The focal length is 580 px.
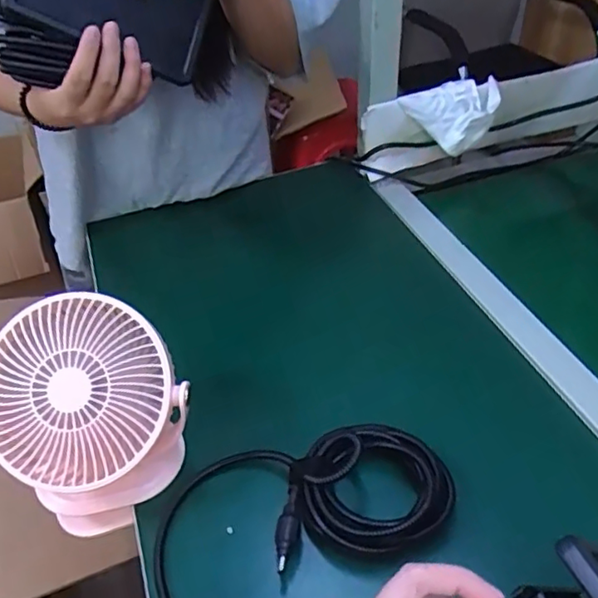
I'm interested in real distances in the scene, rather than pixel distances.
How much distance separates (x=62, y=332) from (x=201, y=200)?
38.3 cm

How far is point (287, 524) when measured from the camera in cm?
44.3

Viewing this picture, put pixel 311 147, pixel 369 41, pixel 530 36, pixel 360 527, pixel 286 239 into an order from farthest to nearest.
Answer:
1. pixel 530 36
2. pixel 311 147
3. pixel 286 239
4. pixel 369 41
5. pixel 360 527

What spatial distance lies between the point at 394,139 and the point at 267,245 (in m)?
0.234

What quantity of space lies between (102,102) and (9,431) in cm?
29.7

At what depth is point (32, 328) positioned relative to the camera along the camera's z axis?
480 mm

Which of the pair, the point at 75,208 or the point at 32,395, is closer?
the point at 32,395

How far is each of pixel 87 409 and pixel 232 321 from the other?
1.209ft

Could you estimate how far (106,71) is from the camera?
1.657ft

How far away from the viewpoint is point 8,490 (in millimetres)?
1120

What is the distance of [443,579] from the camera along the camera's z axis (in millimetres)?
314

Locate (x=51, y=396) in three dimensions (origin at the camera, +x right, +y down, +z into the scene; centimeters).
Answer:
(-19.0, 7.5, 44.4)

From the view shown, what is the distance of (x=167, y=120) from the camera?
710 mm

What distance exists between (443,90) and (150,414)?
579 mm

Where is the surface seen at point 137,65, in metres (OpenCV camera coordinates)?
(-0.145, -0.211, 0.522)

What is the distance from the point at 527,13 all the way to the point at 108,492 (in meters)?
2.128

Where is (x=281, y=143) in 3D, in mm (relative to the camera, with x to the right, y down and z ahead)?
(-48, -439, 1634)

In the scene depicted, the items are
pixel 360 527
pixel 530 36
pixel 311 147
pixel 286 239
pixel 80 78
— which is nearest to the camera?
pixel 360 527

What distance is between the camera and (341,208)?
0.819m

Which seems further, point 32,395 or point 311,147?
point 311,147

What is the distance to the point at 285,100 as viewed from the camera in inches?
61.10

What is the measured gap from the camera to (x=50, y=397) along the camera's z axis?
1.454 feet

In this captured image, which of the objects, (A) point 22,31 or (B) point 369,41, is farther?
(B) point 369,41
